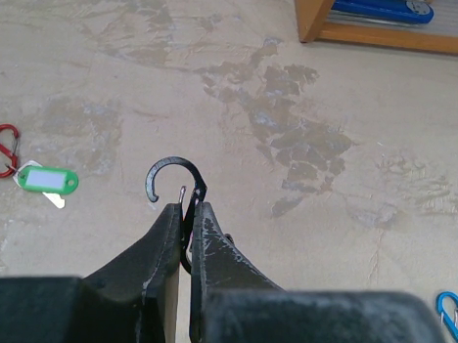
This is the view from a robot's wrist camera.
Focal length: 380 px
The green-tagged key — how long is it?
Around 4.9 cm, longest side.
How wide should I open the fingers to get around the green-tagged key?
Somewhere near 2.1 cm.
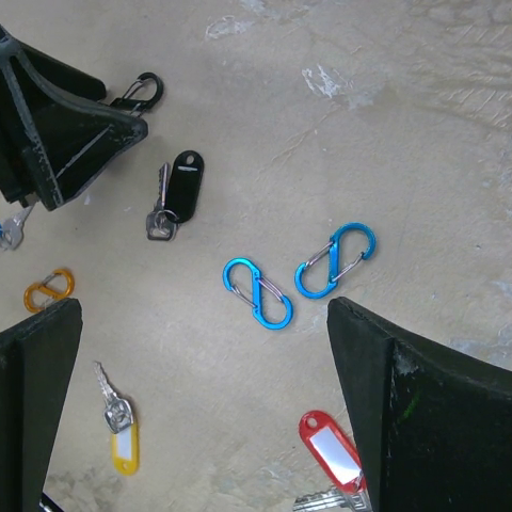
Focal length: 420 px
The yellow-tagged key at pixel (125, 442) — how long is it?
Around 3.4 cm, longest side.
